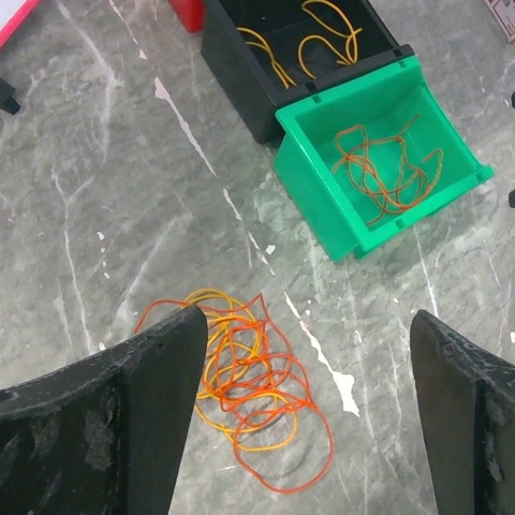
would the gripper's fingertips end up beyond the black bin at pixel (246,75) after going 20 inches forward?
Yes
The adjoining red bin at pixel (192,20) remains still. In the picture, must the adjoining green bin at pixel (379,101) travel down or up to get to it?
Up
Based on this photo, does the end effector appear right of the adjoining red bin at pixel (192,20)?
Yes
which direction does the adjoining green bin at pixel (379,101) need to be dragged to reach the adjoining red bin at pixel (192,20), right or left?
Left
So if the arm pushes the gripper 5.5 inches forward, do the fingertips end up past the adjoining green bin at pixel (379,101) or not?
No
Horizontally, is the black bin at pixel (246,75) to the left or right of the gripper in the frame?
Left
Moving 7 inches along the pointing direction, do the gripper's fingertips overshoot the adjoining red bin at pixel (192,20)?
No
